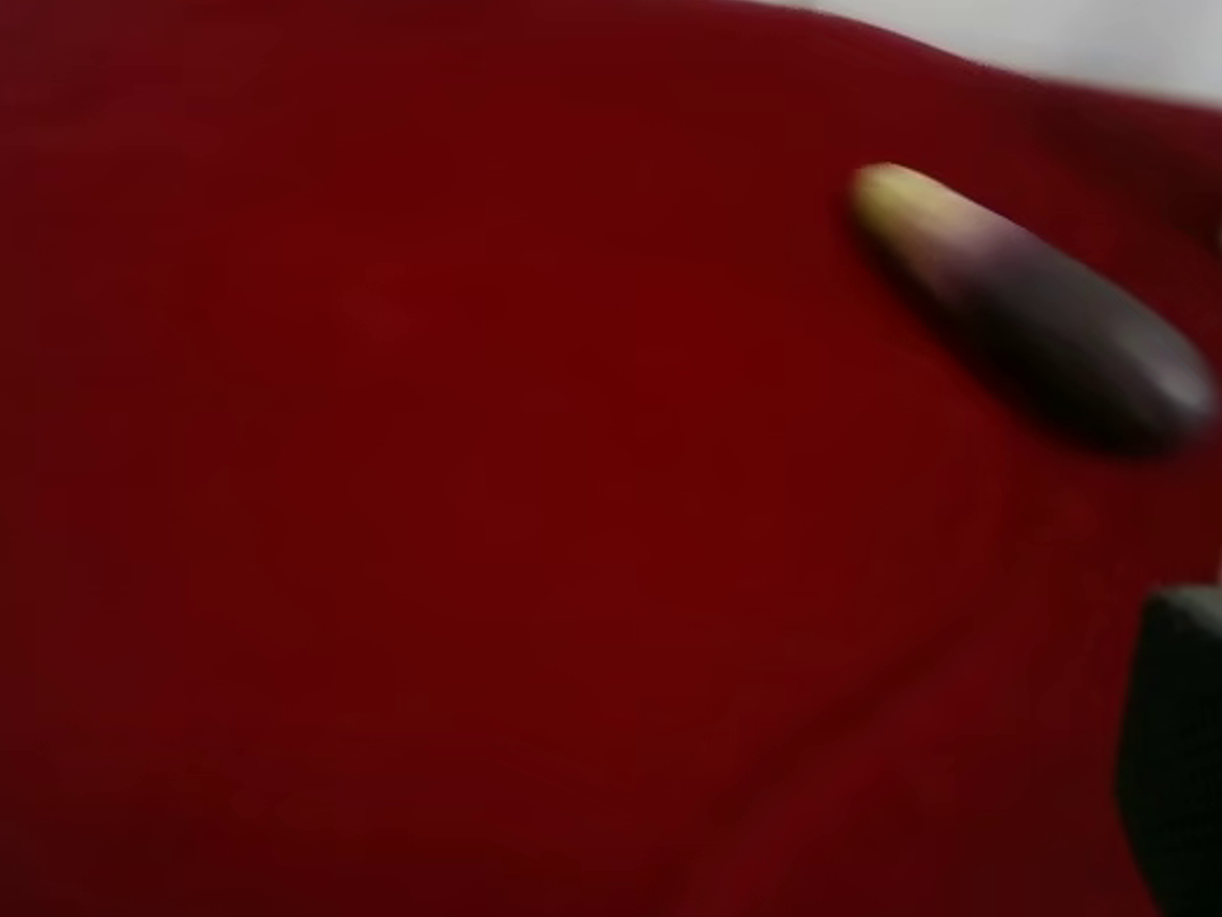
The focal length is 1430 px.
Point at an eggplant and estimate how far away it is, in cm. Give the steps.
Position in the image: (1077, 350)
Edges: (987, 373), (1065, 256)
Size in pixels = √((1065 − 987)² + (373 − 256)²) = 141 px
Real size ≈ 5.0 cm
Distance = focal length × real size / size in pixels = 1430 × 5.0 / 141 = 50.7 cm
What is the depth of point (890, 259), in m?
0.55
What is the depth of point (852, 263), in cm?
55.1
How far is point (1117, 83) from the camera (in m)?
0.68
